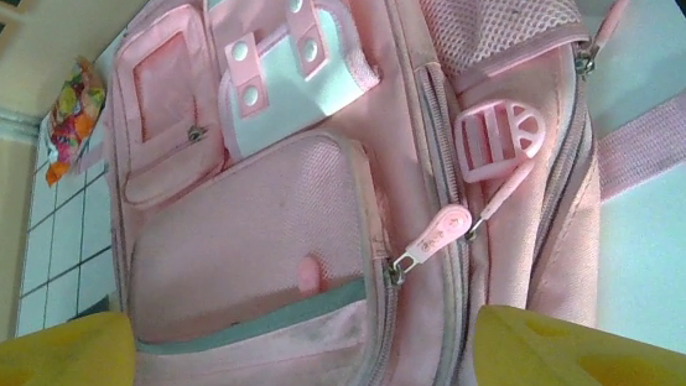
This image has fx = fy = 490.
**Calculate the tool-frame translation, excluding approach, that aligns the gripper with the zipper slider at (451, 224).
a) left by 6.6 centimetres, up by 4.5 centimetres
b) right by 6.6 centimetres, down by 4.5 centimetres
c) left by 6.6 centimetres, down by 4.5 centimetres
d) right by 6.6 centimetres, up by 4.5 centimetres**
b)

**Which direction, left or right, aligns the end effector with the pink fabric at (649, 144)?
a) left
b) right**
b)

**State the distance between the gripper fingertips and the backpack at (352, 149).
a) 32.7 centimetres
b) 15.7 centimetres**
b)

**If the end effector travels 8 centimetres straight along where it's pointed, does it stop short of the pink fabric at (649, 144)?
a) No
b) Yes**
b)

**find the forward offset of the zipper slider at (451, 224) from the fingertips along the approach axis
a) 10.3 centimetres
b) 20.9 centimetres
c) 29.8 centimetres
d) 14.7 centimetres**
a)

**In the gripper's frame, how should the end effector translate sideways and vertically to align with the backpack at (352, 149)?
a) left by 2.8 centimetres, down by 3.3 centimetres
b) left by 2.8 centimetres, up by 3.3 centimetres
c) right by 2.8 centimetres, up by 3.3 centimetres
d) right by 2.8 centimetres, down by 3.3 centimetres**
d)

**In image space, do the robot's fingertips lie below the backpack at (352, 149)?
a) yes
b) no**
a)

